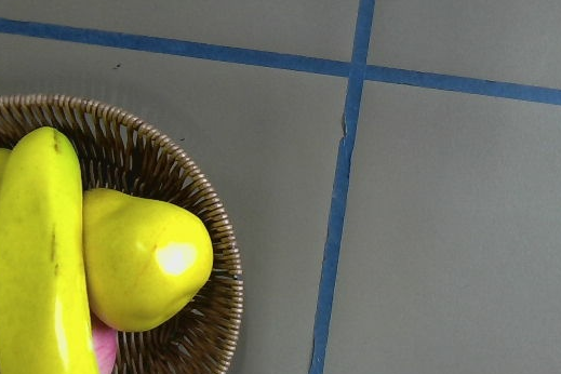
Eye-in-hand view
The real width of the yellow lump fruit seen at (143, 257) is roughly 7 cm.
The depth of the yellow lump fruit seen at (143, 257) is 26 cm.
